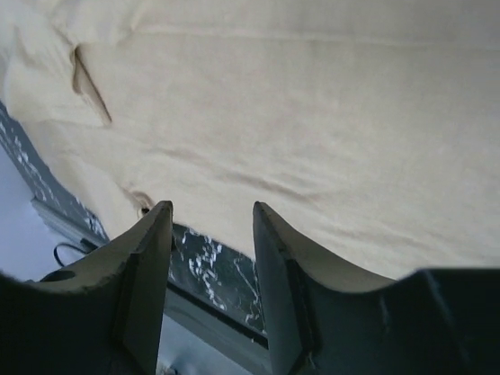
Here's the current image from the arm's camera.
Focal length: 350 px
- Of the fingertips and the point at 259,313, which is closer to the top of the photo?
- The fingertips are nearer the top of the photo than the point at 259,313.
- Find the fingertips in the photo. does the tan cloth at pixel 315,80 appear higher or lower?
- The tan cloth at pixel 315,80 is higher in the photo.
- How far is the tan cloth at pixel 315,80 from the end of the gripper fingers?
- Distance is 93 mm.
